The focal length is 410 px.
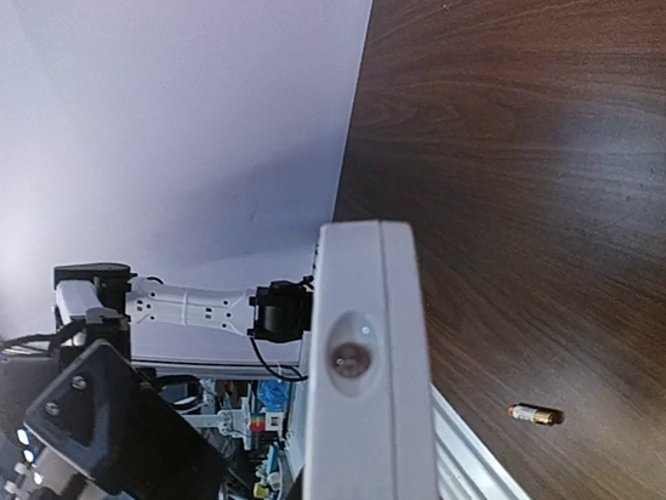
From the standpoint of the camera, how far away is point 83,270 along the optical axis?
0.50m

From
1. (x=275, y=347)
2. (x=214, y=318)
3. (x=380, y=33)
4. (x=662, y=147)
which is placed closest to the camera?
(x=662, y=147)

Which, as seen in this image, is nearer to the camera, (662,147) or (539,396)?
(662,147)

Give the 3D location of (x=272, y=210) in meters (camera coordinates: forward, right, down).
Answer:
(0.785, -0.117, -0.075)

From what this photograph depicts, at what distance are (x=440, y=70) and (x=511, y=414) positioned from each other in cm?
36.6

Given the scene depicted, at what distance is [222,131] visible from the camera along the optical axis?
0.71 meters

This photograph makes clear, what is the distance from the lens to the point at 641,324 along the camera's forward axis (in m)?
0.19

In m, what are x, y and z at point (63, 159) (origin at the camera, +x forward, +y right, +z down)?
(0.644, -0.503, -0.167)

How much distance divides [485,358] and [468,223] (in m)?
0.12

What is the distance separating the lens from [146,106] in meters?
0.66

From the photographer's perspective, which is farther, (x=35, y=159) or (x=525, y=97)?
(x=35, y=159)

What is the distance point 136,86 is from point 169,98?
67 mm

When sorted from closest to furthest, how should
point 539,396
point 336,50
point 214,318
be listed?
point 539,396 < point 214,318 < point 336,50

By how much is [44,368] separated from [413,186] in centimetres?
41.9

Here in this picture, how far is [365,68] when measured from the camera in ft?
2.16

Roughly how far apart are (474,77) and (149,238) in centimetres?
63.2

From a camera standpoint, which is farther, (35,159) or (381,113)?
(35,159)

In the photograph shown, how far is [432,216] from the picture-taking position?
1.422 ft

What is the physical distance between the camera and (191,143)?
704mm

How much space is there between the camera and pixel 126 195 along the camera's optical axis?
2.298ft

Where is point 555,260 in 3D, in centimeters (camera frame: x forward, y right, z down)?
(26.6, 15.9, 0.7)

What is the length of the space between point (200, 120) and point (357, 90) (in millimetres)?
286

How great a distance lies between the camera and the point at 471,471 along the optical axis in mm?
322
